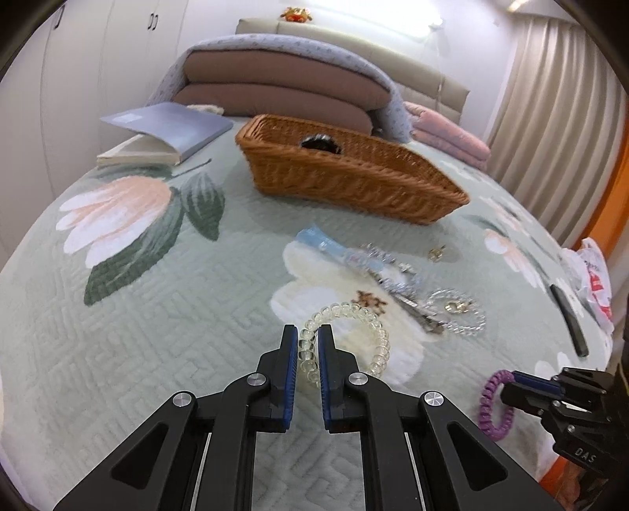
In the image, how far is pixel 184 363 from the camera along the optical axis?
11.4 centimetres

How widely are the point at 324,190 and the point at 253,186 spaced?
8.3cm

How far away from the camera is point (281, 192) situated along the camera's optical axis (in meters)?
0.252

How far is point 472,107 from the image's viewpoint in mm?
1489

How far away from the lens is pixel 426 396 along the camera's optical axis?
0.064 m

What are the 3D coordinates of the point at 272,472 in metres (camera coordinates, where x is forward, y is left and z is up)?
(0.085, 0.018, -0.098)

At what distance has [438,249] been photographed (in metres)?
0.263

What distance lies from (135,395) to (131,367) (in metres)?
0.017

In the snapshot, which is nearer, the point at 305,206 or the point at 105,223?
the point at 105,223

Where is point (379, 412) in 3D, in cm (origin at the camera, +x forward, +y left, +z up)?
(6.1, -2.1, -4.2)

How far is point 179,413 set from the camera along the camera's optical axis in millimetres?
57

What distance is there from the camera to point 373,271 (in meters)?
0.204

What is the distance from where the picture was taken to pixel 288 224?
225 mm

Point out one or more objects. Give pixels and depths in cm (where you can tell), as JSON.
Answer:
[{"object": "blue clip", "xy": [326, 244], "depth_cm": 20.4}, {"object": "quilt", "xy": [157, 314], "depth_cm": 12.9}, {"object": "clear coil", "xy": [346, 337]}]

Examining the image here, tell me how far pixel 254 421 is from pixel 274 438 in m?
0.048

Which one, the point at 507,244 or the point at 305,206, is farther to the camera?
the point at 507,244

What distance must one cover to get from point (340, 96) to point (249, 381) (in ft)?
2.504

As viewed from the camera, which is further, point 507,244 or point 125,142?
point 507,244
